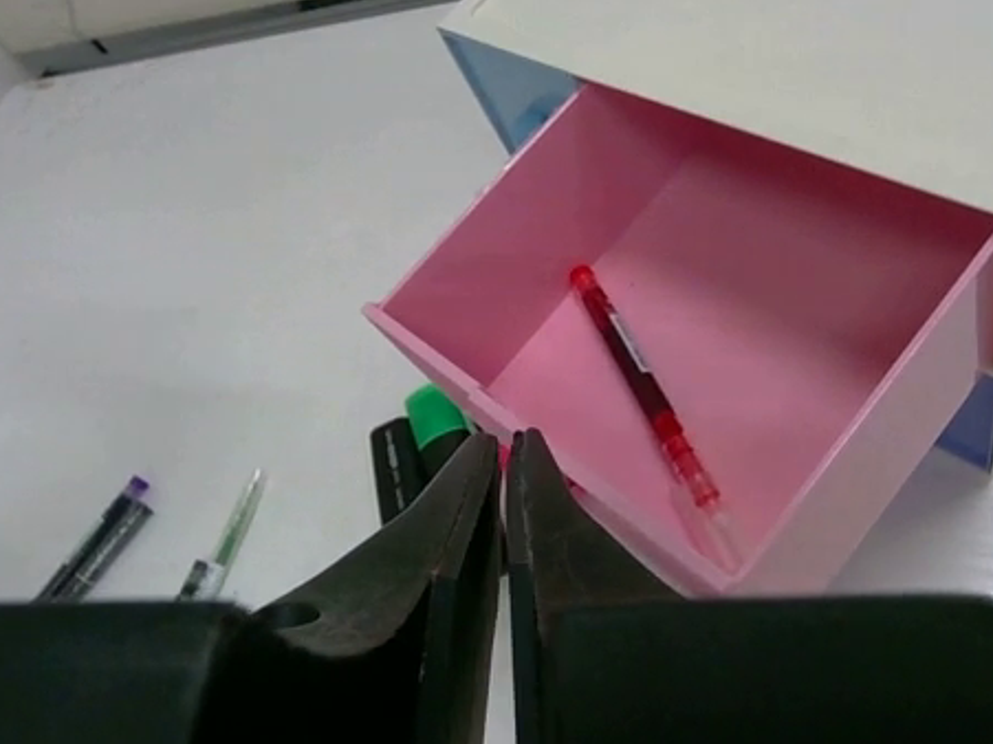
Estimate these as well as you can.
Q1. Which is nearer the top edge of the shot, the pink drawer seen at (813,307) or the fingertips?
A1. The pink drawer seen at (813,307).

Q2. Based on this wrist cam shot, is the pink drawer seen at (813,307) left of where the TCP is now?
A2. No.

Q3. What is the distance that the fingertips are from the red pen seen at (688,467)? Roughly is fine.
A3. 0.14m.

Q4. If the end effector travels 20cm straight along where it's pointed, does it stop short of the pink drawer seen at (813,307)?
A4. No.

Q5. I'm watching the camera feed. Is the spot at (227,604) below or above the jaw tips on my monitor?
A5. Below.

